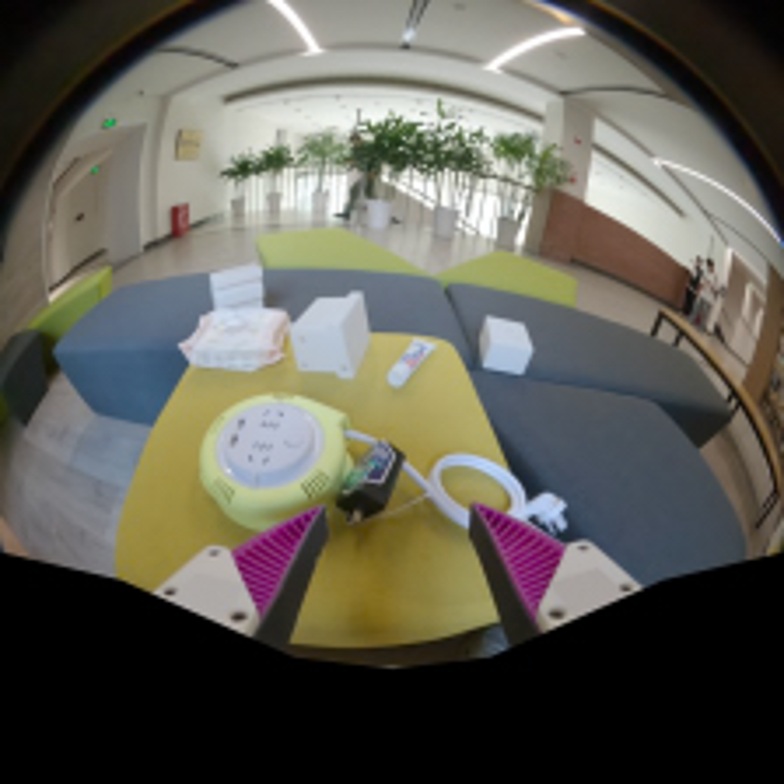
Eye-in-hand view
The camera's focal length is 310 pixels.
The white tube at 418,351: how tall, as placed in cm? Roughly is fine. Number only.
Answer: 2
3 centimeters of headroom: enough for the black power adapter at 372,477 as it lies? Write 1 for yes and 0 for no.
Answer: 0
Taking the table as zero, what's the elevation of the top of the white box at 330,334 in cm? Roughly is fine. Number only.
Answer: 8
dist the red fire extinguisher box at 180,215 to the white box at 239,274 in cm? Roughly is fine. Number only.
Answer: 493
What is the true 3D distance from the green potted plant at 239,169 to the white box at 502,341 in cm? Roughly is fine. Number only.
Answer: 648
